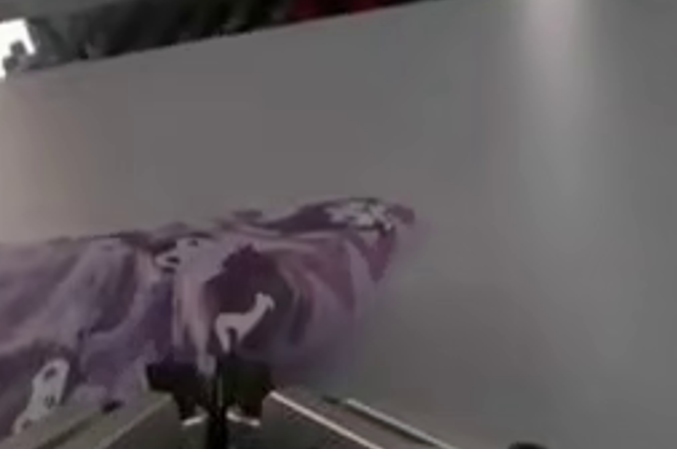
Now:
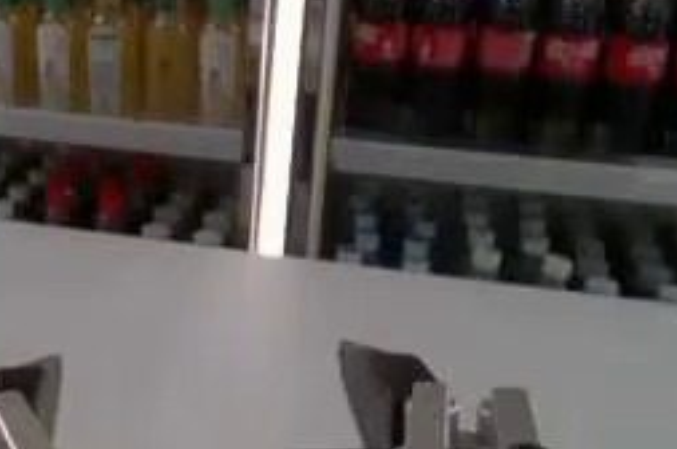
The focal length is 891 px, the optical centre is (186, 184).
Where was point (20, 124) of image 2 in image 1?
out of view
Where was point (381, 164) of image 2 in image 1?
out of view
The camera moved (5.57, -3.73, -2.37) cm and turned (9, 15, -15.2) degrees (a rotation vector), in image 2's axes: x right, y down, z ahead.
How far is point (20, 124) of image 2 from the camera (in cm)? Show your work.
Match in image 1: out of view, so can't triangulate
Depth by eye ~ 115.4 cm
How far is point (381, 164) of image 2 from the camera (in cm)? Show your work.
Match in image 1: out of view, so can't triangulate
Depth by eye ~ 104.7 cm
